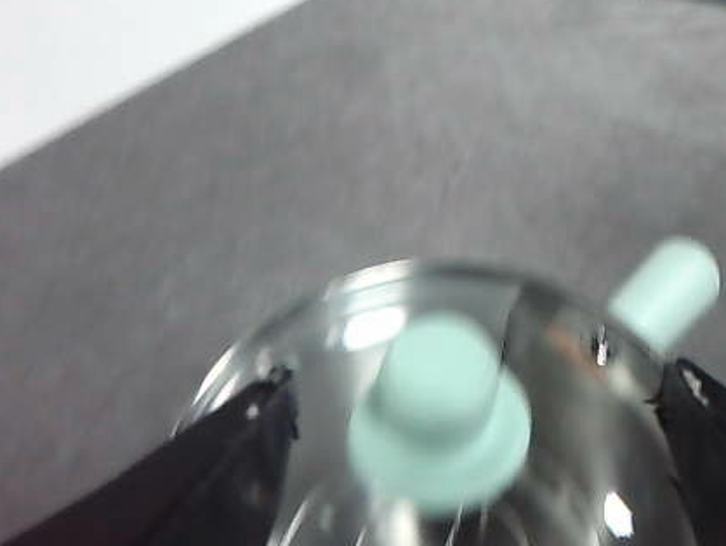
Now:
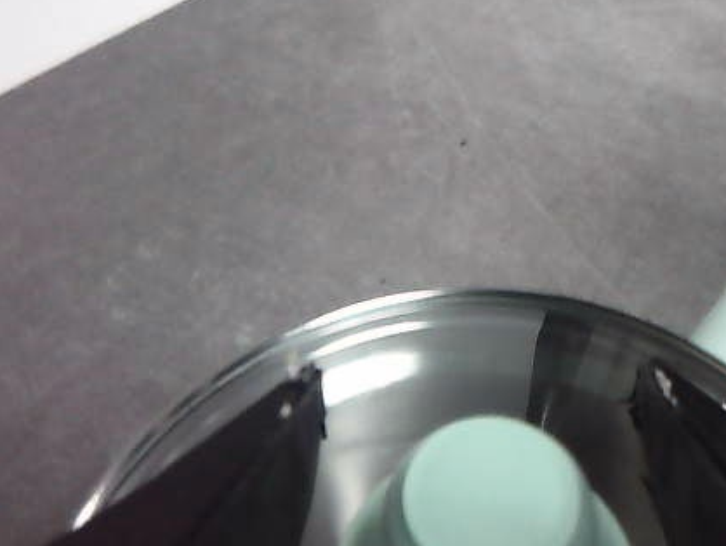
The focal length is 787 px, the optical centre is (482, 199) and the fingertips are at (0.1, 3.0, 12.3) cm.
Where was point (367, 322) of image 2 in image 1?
[357, 297]
